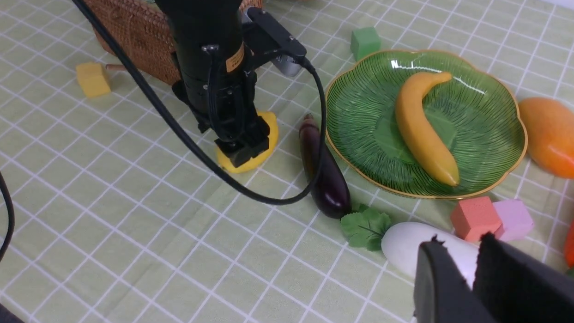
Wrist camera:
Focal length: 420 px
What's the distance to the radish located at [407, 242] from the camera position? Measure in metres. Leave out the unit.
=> 0.421
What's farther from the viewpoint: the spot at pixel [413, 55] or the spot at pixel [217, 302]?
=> spot at pixel [413, 55]
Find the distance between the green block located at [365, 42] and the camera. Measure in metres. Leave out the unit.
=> 0.623
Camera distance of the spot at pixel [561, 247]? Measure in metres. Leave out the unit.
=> 0.457
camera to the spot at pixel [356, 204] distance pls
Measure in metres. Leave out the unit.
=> 0.500
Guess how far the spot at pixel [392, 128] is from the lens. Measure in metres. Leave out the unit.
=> 0.567
